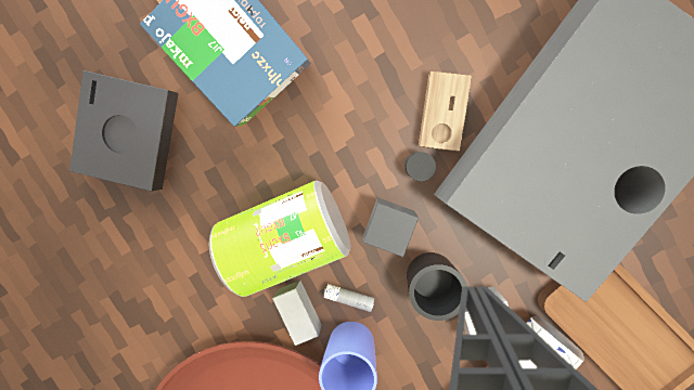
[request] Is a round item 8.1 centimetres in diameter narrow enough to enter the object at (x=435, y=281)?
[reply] no
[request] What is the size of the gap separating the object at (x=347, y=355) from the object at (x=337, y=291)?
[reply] 1.8 centimetres
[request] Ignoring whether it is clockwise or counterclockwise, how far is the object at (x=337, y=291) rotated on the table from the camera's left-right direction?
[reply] 16°
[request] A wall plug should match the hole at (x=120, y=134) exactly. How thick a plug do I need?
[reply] 3.7 centimetres
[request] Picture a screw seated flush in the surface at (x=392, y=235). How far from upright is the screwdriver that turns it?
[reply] 0°
